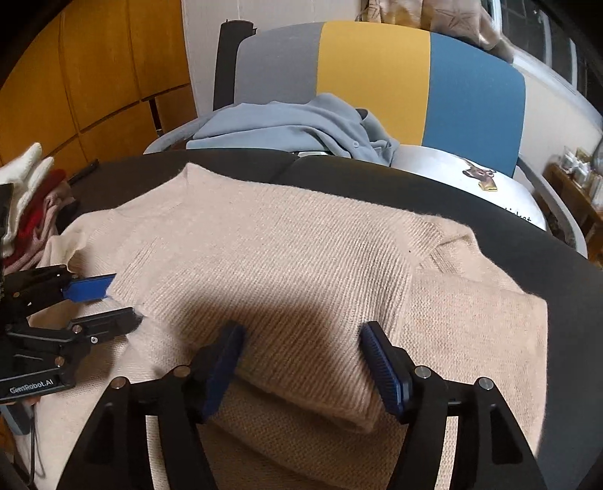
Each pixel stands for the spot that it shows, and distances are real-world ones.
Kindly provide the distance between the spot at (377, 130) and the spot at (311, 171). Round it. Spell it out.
Forty-seven centimetres.

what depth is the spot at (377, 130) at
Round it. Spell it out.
Fifty-nine centimetres.

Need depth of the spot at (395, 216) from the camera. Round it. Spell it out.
Seventeen centimetres.

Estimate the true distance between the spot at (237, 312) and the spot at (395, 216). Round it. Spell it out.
Thirteen centimetres.

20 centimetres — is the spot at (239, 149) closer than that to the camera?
Nope.

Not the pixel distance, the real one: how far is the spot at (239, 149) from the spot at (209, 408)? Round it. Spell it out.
Thirty-eight centimetres.

